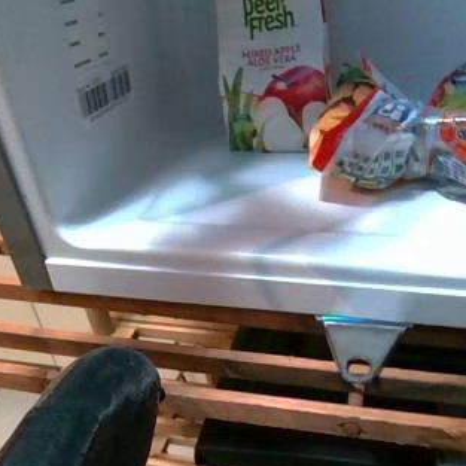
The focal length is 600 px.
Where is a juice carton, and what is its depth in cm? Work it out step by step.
Location: (270, 57)
Endpoints: (219, 66), (326, 59)
Span in pixels = √((326 - 219)² + (66 - 59)²) = 107 px
True span ≈ 7.0 cm
Depth = focal length × true span / span in pixels = 600 × 7.0 / 107 = 39.3 cm
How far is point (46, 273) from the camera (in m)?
0.361
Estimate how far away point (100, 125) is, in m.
0.379
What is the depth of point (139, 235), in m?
0.353
